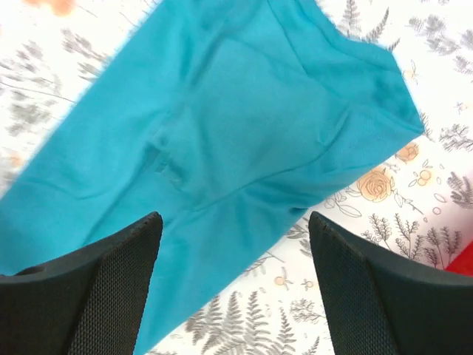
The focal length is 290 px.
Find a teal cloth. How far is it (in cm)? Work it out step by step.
Pixel: (237, 111)
Endpoints: (113, 60), (265, 251)
Size in pixels = sqrt((265 - 113)^2 + (251 - 60)^2) = 244 px
Real size: about 24.0 cm
Depth = focal length * real size / size in pixels = 290 * 24.0 / 244 = 28.5 cm
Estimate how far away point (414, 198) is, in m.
0.249
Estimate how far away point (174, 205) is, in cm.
28.4
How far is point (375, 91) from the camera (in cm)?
24.9
